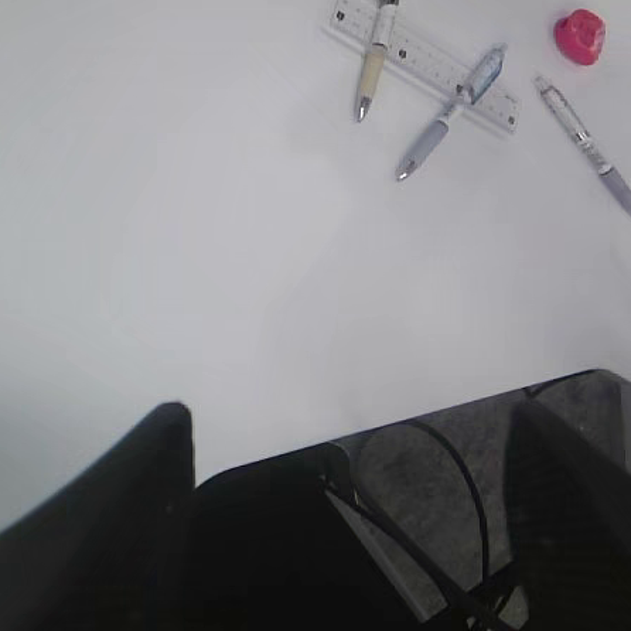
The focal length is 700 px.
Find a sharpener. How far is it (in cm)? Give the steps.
Location: (582, 33)
Endpoints: (579, 9), (579, 64)
Span in pixels = 64 - 9 = 55 px
Real span ~ 4.3 cm
Depth = focal length * real span / span in pixels = 700 * 4.3 / 55 = 54.7 cm
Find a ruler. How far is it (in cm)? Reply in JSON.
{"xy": [430, 62], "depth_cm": 50.6}
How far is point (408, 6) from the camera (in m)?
0.505
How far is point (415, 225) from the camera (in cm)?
48.6
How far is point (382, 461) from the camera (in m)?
1.439
